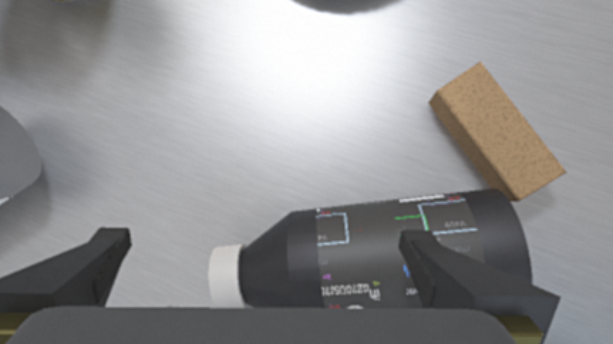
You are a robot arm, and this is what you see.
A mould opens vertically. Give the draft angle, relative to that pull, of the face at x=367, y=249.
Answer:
about 70°
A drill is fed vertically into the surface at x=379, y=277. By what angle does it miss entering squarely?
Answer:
about 3°
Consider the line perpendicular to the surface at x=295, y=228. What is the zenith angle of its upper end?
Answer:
about 49°
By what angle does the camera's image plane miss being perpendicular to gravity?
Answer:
about 8°
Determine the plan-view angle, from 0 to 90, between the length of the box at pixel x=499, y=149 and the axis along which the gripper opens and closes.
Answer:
about 56°
